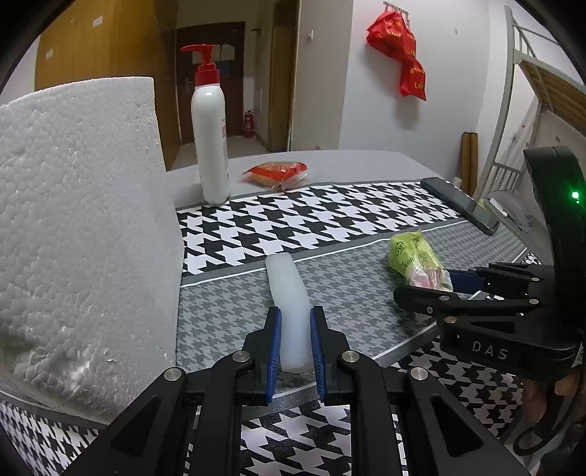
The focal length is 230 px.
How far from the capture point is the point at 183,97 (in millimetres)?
2496

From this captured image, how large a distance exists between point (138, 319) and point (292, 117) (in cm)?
206.7

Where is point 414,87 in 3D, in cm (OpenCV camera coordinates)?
(73.5, -102.8, 95.3)

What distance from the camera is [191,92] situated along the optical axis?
8.170 ft

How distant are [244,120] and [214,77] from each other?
355.6 cm

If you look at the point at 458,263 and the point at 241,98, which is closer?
the point at 458,263

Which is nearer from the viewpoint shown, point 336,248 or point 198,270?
point 198,270

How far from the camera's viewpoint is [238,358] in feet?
0.256

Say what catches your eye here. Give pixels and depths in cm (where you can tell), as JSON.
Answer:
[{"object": "white foam stick", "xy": [287, 293], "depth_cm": 14.0}, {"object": "large white foam block", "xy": [77, 227]}]

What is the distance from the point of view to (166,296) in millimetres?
131

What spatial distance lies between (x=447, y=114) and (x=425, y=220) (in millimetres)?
1793

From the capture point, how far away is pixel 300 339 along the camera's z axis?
0.119 metres

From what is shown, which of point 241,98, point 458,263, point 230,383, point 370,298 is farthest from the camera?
point 241,98

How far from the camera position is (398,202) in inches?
11.54

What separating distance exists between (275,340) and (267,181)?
240mm

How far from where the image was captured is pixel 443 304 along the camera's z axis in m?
0.110

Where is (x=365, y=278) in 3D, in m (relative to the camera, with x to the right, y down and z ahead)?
(0.061, 0.020, 0.188)

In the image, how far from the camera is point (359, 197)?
294 millimetres
